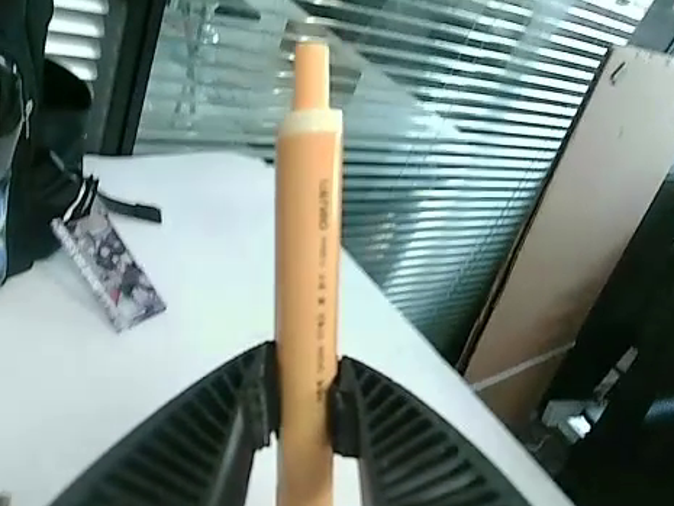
(1) the depth at the slim orange plastic pen located at column 303, row 247?
A. 33 millimetres
B. 62 millimetres
C. 117 millimetres
Solution: C.
(2) Please determine whether the spot at pixel column 506, row 216 is closer to the camera than the spot at pixel column 345, row 116.
A. No
B. Yes
Solution: A.
(3) How far would I have to move to get from the slim orange plastic pen located at column 303, row 247 to the spot at pixel column 622, row 496 in a straight line?
A. 1047 millimetres
B. 675 millimetres
C. 2519 millimetres
D. 1624 millimetres
Solution: B.
(4) What's the distance to the spot at pixel column 425, row 258 from the camera position?
A. 560 millimetres
B. 2319 millimetres
C. 275 millimetres
D. 1140 millimetres
Solution: D.
(5) Estimate depth: the spot at pixel column 531, row 108.
A. 2112 millimetres
B. 8846 millimetres
C. 4323 millimetres
D. 1032 millimetres
Solution: D.
(6) How do the spot at pixel column 622, row 496 and the spot at pixel column 652, row 96 compare, which is closer to the camera?
A. the spot at pixel column 622, row 496
B. the spot at pixel column 652, row 96
Solution: A.
(7) Depth reading at the spot at pixel column 566, row 251?
A. 1228 millimetres
B. 2539 millimetres
C. 594 millimetres
Solution: A.
